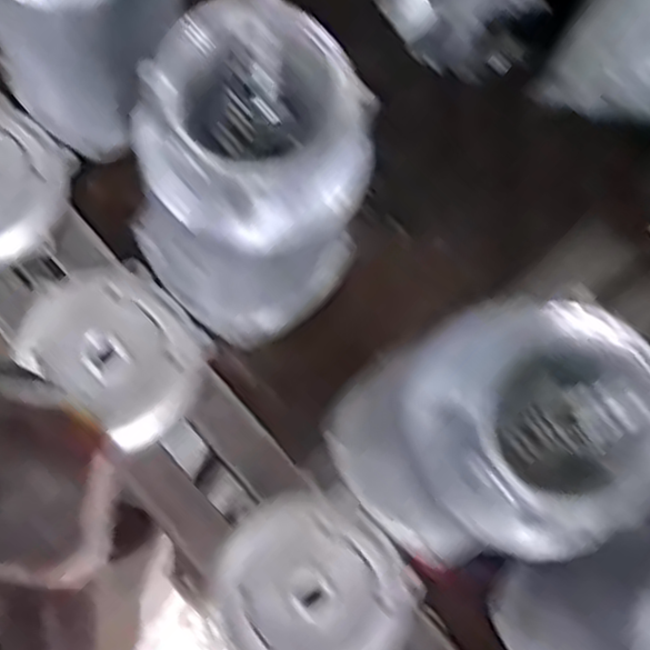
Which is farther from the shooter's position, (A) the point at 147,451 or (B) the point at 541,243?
(B) the point at 541,243

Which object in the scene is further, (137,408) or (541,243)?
(541,243)

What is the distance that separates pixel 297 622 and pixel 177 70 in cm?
34.0

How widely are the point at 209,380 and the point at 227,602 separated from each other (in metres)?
0.15

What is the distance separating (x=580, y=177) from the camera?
0.63 metres

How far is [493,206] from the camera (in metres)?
0.63

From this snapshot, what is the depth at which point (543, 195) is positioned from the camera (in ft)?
2.06

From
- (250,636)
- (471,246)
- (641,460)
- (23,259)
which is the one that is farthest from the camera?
(471,246)

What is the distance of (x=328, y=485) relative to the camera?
1.810 ft

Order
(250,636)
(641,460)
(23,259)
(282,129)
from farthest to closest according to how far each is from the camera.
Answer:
(23,259) → (250,636) → (282,129) → (641,460)

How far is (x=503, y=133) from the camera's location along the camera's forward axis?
0.62 m

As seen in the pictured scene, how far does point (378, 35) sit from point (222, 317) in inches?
10.78

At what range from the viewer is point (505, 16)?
60.8cm

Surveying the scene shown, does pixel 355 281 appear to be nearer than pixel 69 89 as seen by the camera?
No

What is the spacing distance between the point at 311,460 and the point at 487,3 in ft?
1.16

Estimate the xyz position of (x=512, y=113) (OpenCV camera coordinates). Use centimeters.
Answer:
(13.9, -15.7, 62.4)

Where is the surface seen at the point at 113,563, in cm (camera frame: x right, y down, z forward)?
(-34.4, 39.0, 125.6)

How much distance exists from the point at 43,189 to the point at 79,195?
2.6 centimetres

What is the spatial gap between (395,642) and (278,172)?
0.31m

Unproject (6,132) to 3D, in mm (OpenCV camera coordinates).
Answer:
(-233, -140, 575)

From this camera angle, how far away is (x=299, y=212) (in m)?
0.41

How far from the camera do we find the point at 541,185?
2.064 ft

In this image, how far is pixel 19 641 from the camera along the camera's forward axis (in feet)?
1.71
